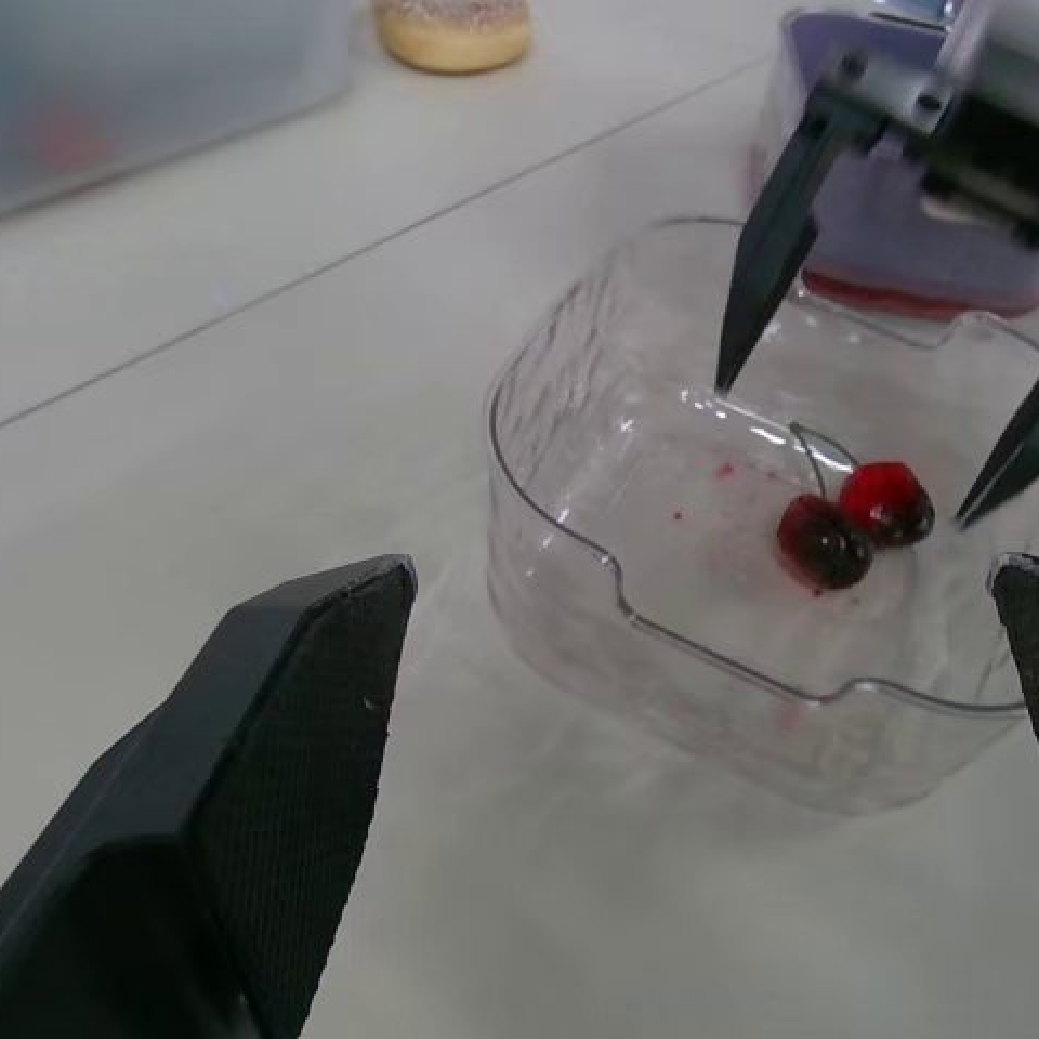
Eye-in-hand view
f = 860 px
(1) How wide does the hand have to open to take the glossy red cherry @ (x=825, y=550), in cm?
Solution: Around 3.1 centimeters across.
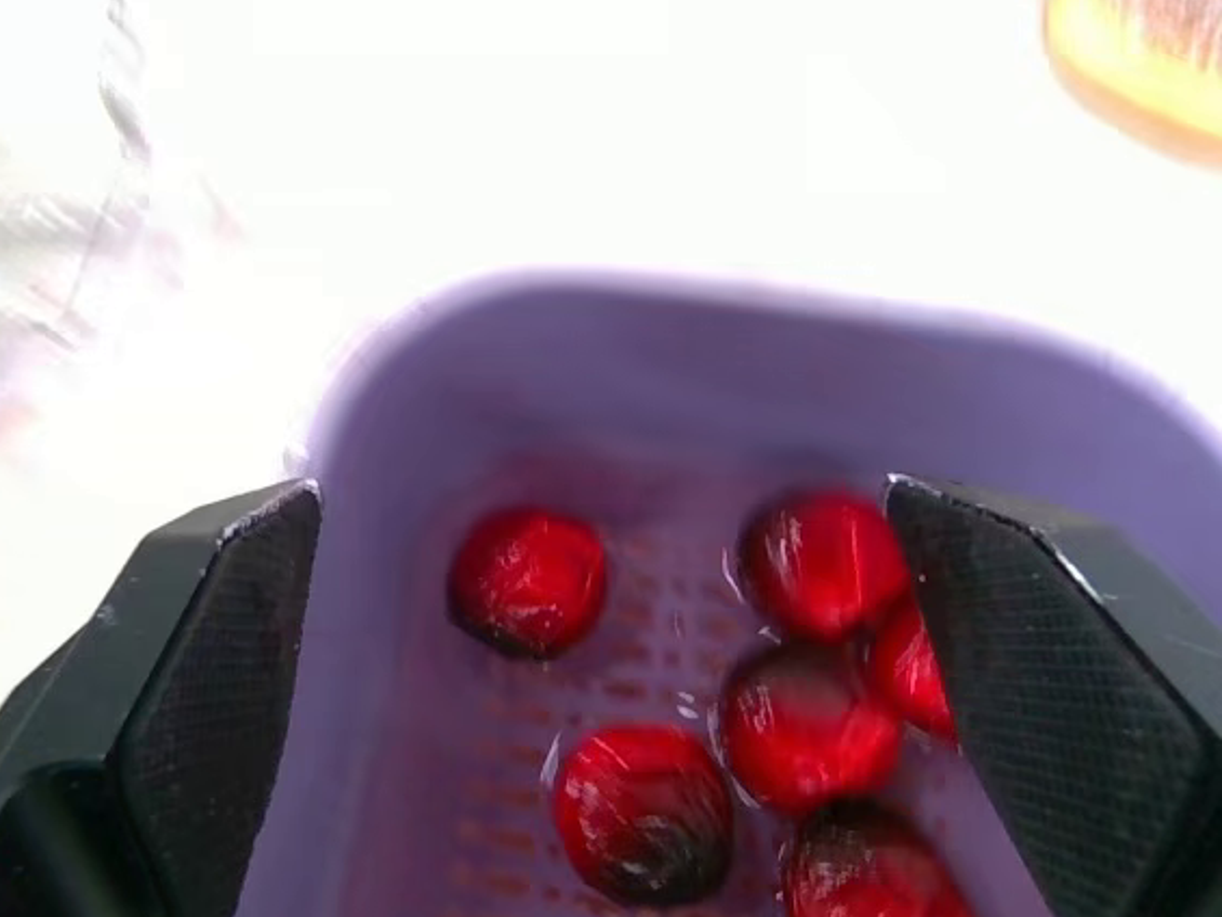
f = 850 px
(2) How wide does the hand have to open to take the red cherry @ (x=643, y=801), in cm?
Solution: Around 3.2 centimeters across.
